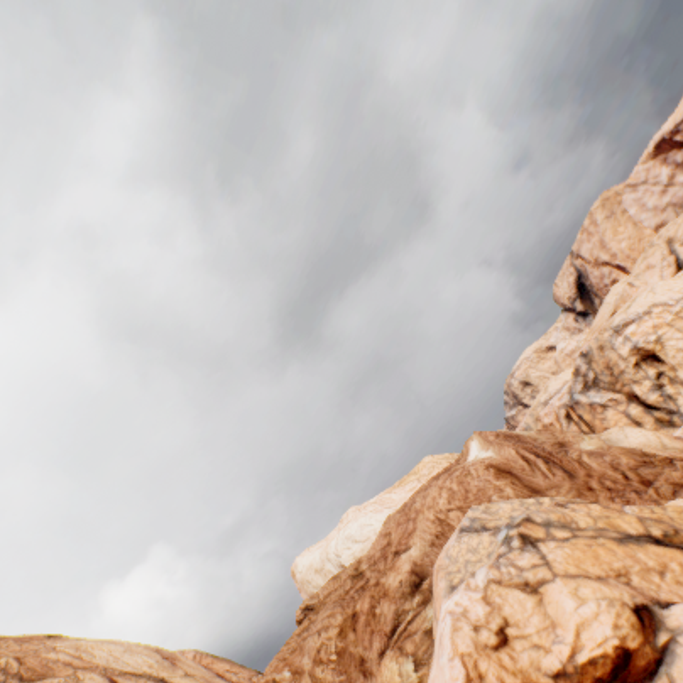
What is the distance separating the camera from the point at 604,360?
47.6m

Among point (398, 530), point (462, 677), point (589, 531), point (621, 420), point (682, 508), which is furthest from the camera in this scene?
point (621, 420)

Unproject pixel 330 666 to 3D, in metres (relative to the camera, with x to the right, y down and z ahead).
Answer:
(-0.36, 11.58, 17.85)

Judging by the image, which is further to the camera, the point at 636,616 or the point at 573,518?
the point at 573,518

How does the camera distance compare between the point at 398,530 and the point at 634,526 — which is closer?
the point at 634,526

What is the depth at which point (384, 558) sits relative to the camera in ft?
70.7

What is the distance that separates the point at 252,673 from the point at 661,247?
61289 mm

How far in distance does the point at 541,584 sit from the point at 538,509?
15.3 ft

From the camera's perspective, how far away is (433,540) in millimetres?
19579

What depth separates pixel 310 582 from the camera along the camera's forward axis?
122 ft

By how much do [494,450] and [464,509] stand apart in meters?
3.57

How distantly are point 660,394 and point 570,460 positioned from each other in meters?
25.7

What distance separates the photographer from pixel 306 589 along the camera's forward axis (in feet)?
124

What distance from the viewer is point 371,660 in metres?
17.8

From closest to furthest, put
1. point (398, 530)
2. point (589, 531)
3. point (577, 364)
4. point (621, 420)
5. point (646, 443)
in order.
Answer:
point (589, 531) → point (398, 530) → point (646, 443) → point (621, 420) → point (577, 364)

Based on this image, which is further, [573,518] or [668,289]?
[668,289]

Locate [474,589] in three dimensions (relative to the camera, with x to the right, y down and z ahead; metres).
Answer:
(3.52, 6.57, 13.38)

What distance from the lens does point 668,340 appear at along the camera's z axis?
4288 cm

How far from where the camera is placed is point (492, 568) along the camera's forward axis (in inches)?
527

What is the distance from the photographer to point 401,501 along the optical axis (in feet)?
112

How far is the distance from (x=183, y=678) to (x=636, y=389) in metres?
40.8

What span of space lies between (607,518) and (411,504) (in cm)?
987

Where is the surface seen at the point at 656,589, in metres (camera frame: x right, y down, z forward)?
(7.48, 5.89, 11.83)
